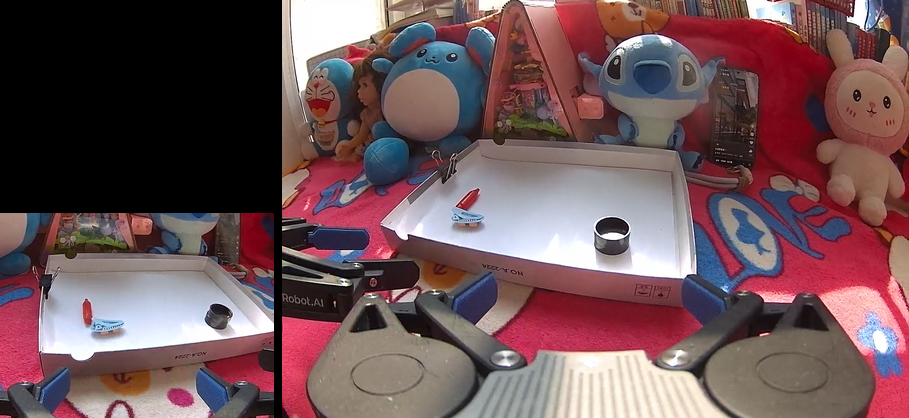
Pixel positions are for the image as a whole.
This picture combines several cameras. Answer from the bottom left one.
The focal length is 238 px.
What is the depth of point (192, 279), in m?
0.418
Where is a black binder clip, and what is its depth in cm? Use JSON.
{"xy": [46, 283], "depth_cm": 28.1}
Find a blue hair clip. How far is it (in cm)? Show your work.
Location: (107, 326)
Edges: (91, 324), (121, 327)
Span in pixels = √((121 − 91)² + (327 − 324)²) = 30 px
Actual span ≈ 3.4 cm
Distance from the camera = focal length × actual span ÷ span in pixels = 238 × 3.4 ÷ 30 = 27.0 cm
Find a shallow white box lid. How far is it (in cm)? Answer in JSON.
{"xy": [152, 358], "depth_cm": 22.3}
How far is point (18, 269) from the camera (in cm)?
35.9
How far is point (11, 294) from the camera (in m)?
0.306
